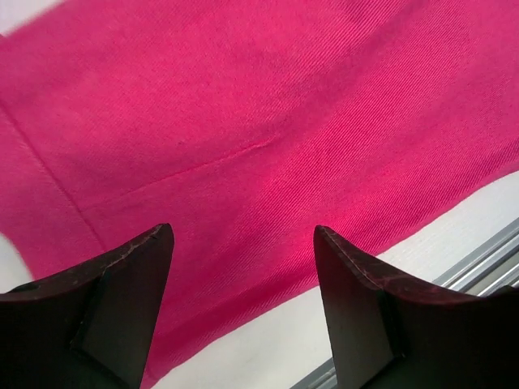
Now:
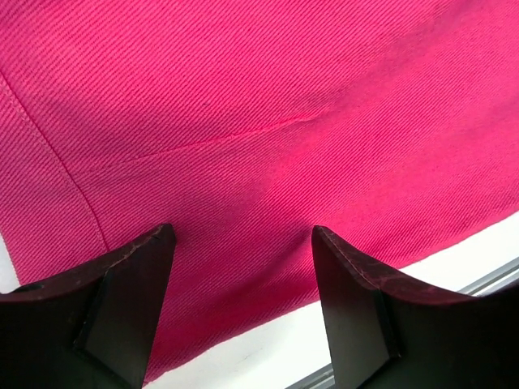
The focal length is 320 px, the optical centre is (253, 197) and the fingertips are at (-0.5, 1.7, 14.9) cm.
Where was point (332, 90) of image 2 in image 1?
[279, 120]
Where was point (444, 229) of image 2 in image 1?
[401, 223]
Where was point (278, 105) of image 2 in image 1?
[238, 137]
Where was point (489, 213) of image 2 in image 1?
[437, 205]
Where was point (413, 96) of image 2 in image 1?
[352, 116]
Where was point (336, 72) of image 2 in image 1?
[279, 106]
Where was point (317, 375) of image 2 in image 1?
[320, 374]
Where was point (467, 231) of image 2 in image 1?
[420, 222]
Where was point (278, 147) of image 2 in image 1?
[244, 169]
